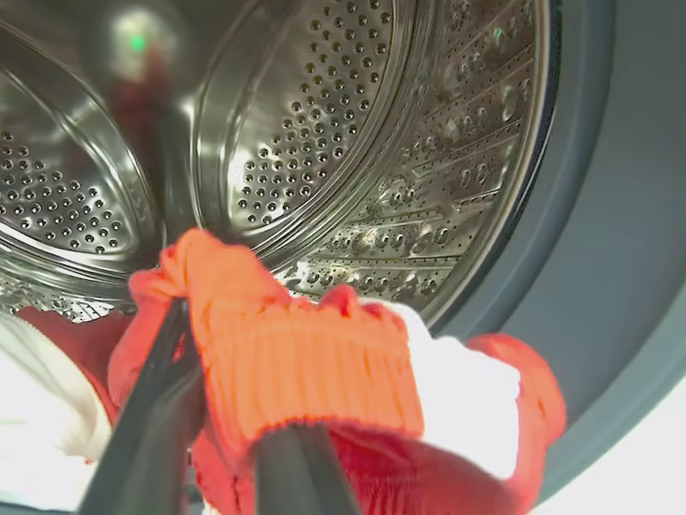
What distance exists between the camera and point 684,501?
0.21m

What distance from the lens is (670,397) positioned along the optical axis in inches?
7.75

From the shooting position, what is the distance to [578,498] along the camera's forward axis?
216 millimetres

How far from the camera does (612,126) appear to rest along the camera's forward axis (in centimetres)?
13.1

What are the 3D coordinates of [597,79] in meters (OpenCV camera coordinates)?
(0.061, -0.043, 0.129)

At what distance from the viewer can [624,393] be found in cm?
16.4

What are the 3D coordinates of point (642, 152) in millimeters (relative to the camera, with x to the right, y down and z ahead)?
(70, -25, 129)

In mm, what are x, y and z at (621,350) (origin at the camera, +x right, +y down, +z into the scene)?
(77, 26, 153)

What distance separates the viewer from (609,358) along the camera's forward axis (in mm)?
155

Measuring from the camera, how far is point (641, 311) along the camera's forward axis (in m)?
0.15

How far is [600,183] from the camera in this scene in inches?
5.51

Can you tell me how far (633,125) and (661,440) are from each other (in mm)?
138

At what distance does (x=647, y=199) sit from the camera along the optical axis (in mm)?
133
